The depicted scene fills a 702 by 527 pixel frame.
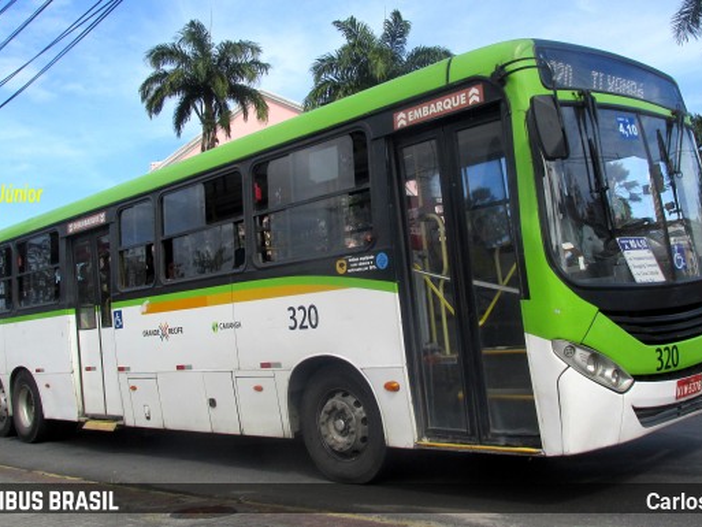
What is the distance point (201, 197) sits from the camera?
819cm

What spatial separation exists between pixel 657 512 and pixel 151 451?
6907mm

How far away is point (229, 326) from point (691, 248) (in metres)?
4.36

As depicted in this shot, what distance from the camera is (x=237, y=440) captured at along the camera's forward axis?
10488mm

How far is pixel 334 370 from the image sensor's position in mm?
6703

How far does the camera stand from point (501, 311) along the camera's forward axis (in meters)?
5.48

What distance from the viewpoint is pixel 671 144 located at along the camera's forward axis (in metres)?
6.06

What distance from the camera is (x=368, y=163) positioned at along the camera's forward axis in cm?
640

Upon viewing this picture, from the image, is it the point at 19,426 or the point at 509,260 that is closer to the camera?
the point at 509,260

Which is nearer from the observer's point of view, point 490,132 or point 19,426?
point 490,132

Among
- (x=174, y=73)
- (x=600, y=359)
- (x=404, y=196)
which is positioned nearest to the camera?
(x=600, y=359)

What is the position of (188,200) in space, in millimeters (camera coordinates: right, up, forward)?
(-1819, 703, 8386)

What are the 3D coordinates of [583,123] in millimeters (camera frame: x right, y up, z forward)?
(1690, 1014, 5462)

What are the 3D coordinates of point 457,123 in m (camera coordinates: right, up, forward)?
(0.82, 1.08, 5.81)

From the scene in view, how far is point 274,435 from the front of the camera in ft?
23.9

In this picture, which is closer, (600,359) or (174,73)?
(600,359)

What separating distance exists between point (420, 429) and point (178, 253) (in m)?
3.80

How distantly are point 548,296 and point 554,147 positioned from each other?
100 centimetres

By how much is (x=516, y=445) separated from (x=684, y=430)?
3.74 meters

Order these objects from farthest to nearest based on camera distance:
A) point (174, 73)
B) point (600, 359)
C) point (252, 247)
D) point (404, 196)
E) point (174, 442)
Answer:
point (174, 73) > point (174, 442) > point (252, 247) > point (404, 196) > point (600, 359)

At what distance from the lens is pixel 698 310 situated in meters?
5.66

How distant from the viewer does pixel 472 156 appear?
5.71 m

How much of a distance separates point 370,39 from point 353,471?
2258 cm
